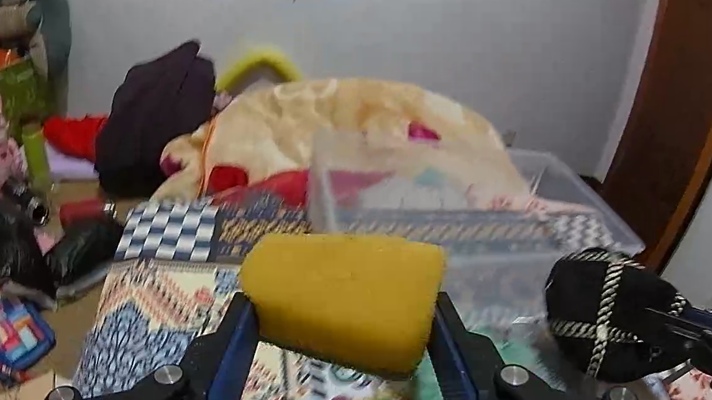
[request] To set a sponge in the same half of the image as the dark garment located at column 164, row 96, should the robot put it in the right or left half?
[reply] Left.
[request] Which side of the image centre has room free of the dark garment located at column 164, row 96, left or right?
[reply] Right.
